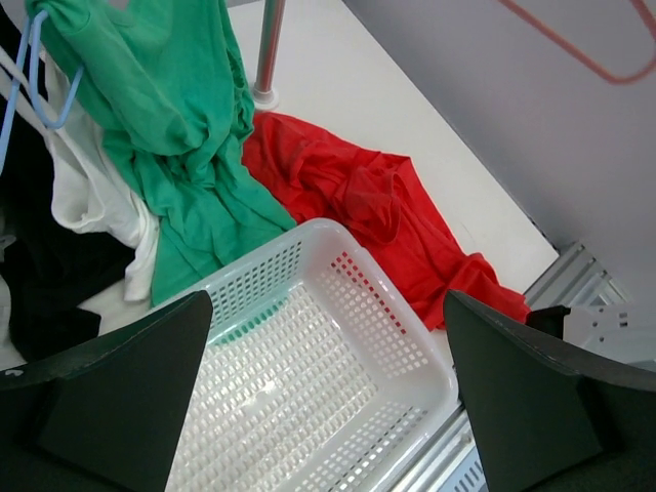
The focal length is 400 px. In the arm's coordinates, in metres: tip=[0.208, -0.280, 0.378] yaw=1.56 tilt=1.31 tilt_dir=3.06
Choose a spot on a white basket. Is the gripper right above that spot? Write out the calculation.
White basket: at (324, 383)
Where the gripper would land: (244, 388)
Offset right in the picture ≈ 0.099 m
Offset up in the picture ≈ 0.008 m
Picture right, in the arm's axes = (cos(yaw), sin(yaw)) = (cos(1.56), sin(1.56)) = (0.011, 1.000)
Picture up, in the arm's axes = (-sin(yaw), cos(yaw)) = (-1.000, 0.011)
Move = offset right × picture right + offset up × picture up = 0.099 × (0.011, 1.000) + 0.008 × (-1.000, 0.011) = (-0.007, 0.099) m
New position = tip + move = (0.208, -0.280) + (-0.007, 0.099) = (0.201, -0.181) m
Distance to move = √((-0.007)² + 0.099²) = 0.099 m
Lined up (within 0.02 m)? 0.099 ≥ 0.02, so no
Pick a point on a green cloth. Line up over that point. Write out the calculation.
Green cloth: at (171, 55)
Where the gripper would land: (244, 388)
Offset right in the picture ≈ -0.117 m
Offset up in the picture ≈ 0.315 m
Picture right, in the arm's axes = (cos(yaw), sin(yaw)) = (cos(1.56), sin(1.56)) = (0.011, 1.000)
Picture up, in the arm's axes = (-sin(yaw), cos(yaw)) = (-1.000, 0.011)
Move = offset right × picture right + offset up × picture up = -0.117 × (0.011, 1.000) + 0.315 × (-1.000, 0.011) = (-0.316, -0.114) m
New position = tip + move = (0.208, -0.280) + (-0.316, -0.114) = (-0.108, -0.394) m
Distance to move = √((-0.316)² + (-0.114)²) = 0.336 m
Already lined up (within 0.02 m)? 0.336 ≥ 0.02, so no
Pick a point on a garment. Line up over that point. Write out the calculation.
Garment: at (322, 176)
Where the gripper would land: (244, 388)
Offset right in the picture ≈ 0.082 m
Offset up in the picture ≈ 0.285 m
Picture right, in the arm's axes = (cos(yaw), sin(yaw)) = (cos(1.56), sin(1.56)) = (0.011, 1.000)
Picture up, in the arm's axes = (-sin(yaw), cos(yaw)) = (-1.000, 0.011)
Move = offset right × picture right + offset up × picture up = 0.082 × (0.011, 1.000) + 0.285 × (-1.000, 0.011) = (-0.284, 0.085) m
New position = tip + move = (0.208, -0.280) + (-0.284, 0.085) = (-0.076, -0.195) m
Distance to move = √((-0.284)² + 0.085²) = 0.296 m
Already lined up (within 0.02 m)? 0.296 ≥ 0.02, so no
